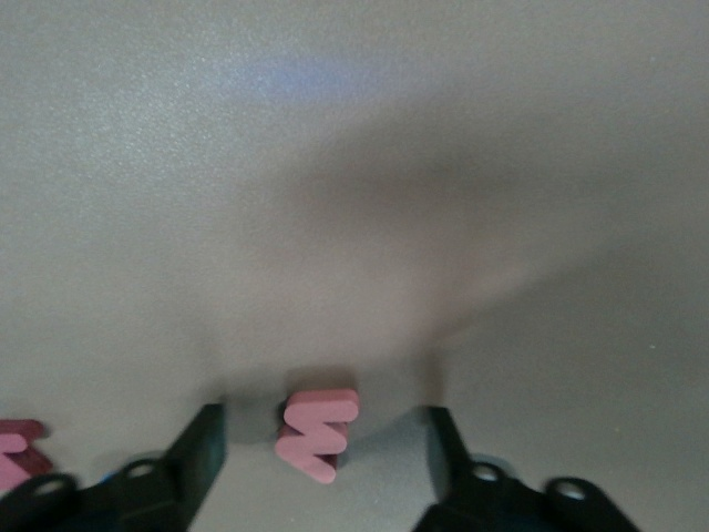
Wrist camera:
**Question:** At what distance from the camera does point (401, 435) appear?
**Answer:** 157 mm

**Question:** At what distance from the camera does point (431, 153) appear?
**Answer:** 129 mm

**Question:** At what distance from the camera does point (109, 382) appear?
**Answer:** 154 mm

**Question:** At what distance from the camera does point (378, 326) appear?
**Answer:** 145 mm

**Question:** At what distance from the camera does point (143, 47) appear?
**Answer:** 122 mm

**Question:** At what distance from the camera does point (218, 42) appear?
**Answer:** 122 mm

